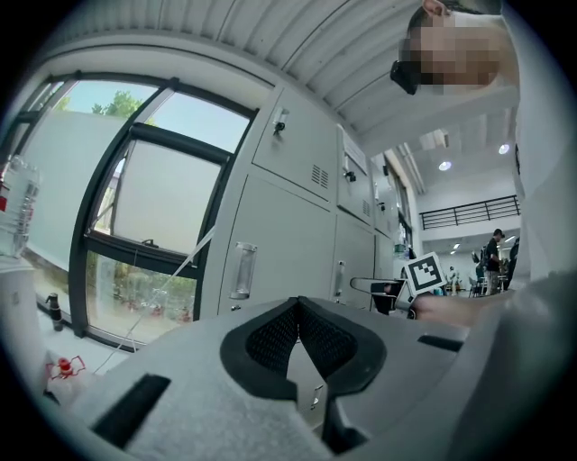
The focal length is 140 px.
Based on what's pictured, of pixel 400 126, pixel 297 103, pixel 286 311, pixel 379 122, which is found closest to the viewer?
pixel 286 311

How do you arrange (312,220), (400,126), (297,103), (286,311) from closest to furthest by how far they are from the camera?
(286,311) < (312,220) < (297,103) < (400,126)

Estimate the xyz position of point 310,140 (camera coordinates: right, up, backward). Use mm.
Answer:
(63, 306, -408)

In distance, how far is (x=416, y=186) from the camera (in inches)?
180.06

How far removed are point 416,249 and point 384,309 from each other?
5.768 meters

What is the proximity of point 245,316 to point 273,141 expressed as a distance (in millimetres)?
384

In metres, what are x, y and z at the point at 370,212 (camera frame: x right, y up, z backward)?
(0.360, 0.085, -0.575)

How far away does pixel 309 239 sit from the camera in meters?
0.350

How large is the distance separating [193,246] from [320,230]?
873mm

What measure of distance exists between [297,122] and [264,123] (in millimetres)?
136

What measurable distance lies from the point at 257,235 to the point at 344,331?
0.240m

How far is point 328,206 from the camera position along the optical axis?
40.9 centimetres

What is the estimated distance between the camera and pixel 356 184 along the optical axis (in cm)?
52.8

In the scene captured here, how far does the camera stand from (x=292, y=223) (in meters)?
0.326

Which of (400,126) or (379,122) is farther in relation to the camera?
(379,122)

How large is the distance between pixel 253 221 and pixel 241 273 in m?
0.105

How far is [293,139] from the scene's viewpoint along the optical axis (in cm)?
36.6

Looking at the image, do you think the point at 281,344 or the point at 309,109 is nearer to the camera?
the point at 281,344

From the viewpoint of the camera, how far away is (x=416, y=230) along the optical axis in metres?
4.104

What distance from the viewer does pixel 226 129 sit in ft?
3.303

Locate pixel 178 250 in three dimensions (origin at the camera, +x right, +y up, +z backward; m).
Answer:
(-0.761, -0.137, -0.753)

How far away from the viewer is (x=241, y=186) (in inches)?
10.47

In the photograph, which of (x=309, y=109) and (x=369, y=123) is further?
(x=369, y=123)
